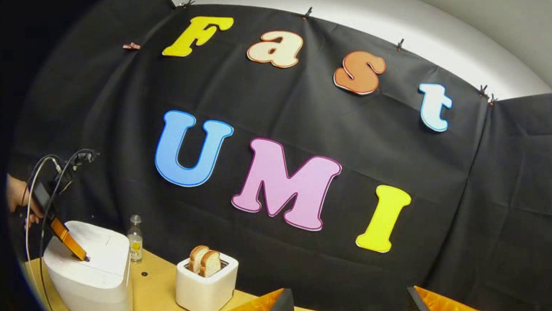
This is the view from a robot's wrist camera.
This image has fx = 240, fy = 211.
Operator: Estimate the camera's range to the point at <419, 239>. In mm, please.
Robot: Somewhere near 795 millimetres.
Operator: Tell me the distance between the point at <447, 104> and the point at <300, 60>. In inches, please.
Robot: Straight line: 29.4 inches.
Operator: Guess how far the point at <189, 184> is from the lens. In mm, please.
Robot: Around 901 millimetres.
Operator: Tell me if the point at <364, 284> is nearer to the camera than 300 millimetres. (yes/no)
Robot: No
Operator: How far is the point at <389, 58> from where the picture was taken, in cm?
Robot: It's about 95.8 centimetres away.
